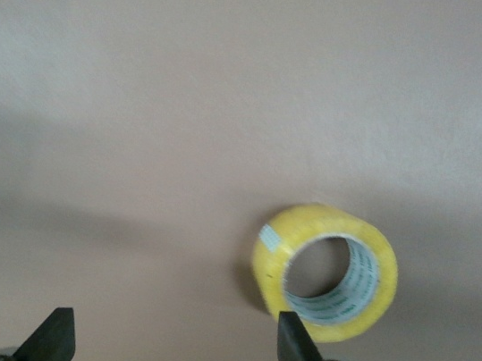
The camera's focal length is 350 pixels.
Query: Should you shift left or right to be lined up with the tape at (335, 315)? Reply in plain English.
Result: With respect to the fingers, the tape at (335, 315) is located on the right.
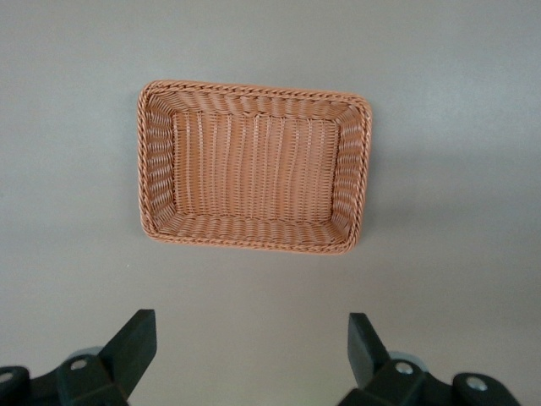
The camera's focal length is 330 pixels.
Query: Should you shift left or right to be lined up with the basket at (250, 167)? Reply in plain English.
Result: With respect to the fingers, the basket at (250, 167) is located on the left.
